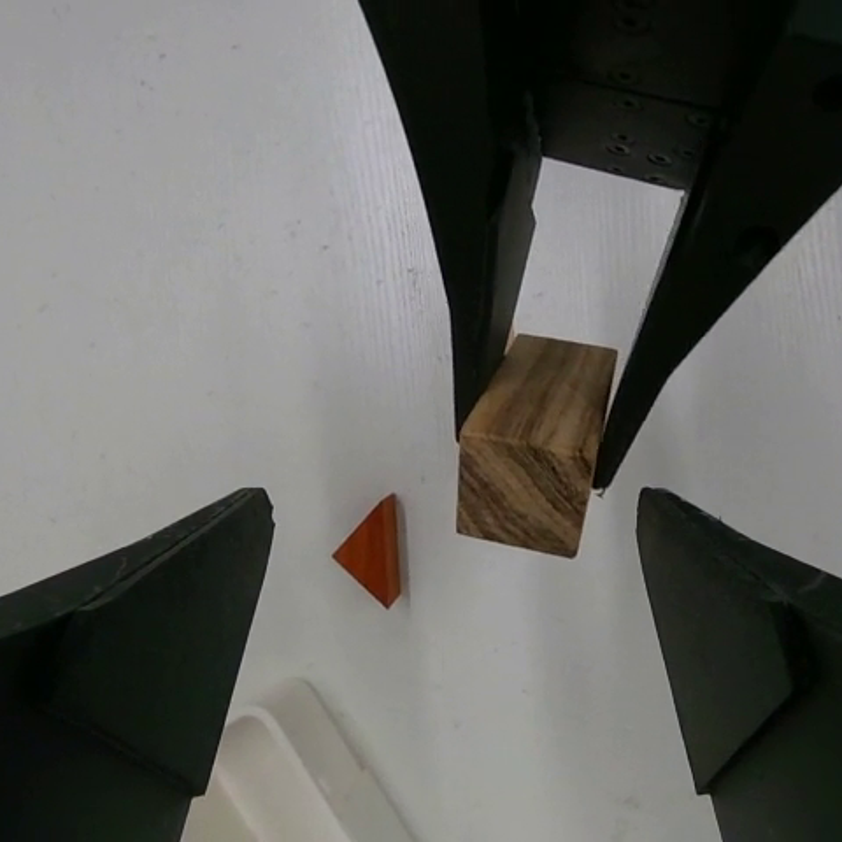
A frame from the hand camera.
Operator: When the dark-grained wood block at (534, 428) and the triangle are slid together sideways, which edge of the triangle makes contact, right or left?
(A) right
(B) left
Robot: (A)
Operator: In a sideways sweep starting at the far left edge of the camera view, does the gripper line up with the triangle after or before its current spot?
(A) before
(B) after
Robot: (A)
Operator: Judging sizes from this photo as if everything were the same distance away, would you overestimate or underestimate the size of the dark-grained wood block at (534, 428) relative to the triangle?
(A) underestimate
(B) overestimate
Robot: (B)
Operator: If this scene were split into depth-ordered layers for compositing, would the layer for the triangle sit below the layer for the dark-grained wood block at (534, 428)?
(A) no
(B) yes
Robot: (B)
